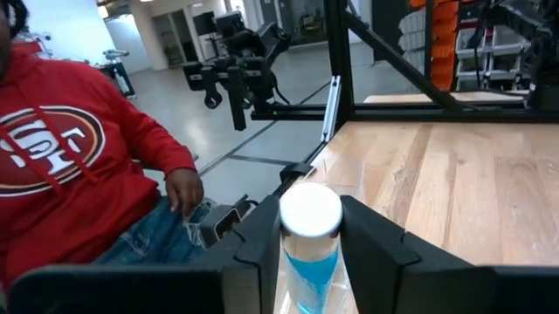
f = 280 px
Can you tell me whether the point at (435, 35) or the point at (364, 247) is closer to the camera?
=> That's the point at (364, 247).
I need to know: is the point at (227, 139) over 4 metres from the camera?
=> nope
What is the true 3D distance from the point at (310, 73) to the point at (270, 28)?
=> approx 3.83 metres
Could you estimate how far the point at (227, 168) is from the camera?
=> Roughly 2.36 metres from the viewpoint.
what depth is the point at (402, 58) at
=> Close to 0.55 metres.
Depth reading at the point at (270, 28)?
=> 0.81 metres from the camera.
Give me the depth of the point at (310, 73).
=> Estimated at 4.48 metres.
